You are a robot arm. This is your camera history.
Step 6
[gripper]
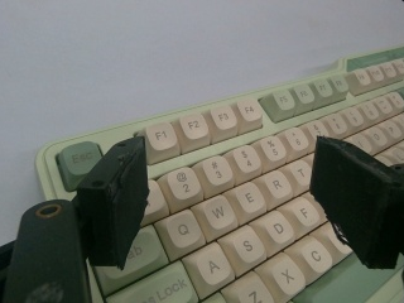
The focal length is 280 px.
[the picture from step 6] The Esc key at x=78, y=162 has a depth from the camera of 0.117 metres.
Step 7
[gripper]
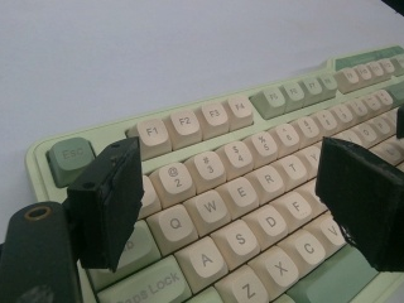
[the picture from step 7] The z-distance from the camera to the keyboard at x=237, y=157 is 0.144 metres.
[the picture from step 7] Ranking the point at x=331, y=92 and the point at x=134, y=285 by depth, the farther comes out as the point at x=331, y=92.
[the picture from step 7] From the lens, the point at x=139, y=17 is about 0.262 metres away.
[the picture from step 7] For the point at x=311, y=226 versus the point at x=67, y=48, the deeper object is the point at x=67, y=48.
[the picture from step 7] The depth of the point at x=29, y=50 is 0.203 metres.
